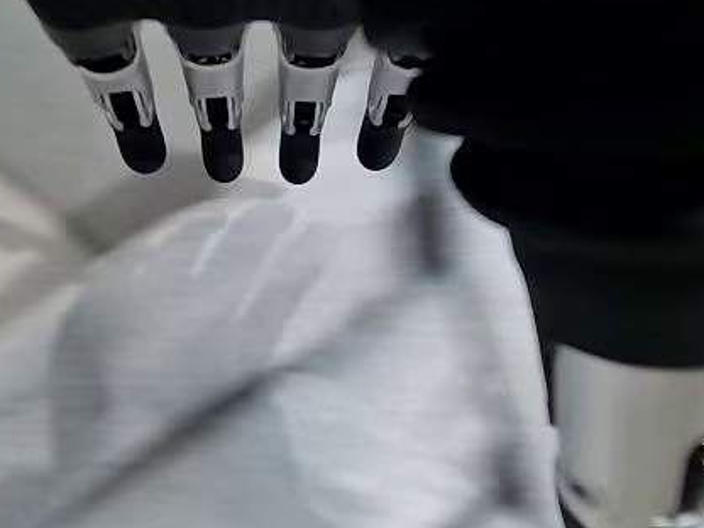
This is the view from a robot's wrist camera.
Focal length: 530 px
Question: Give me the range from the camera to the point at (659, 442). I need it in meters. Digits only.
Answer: 0.070

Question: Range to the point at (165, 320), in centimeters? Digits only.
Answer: 17.8

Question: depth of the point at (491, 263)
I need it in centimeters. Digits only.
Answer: 18.2

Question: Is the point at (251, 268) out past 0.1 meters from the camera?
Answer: Yes.

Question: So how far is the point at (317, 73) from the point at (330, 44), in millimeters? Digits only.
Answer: 14

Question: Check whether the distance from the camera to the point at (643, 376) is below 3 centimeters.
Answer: No.

